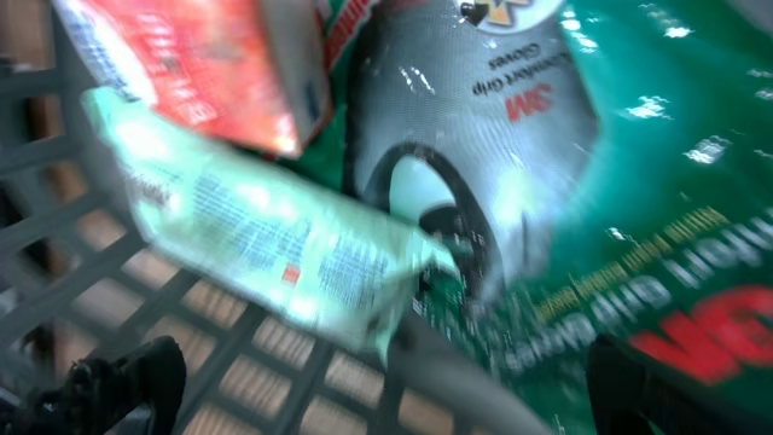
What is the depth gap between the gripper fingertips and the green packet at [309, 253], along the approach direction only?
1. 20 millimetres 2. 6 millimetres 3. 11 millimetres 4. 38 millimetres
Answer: 4.
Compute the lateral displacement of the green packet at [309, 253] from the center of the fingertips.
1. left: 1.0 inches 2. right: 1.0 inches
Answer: 1.
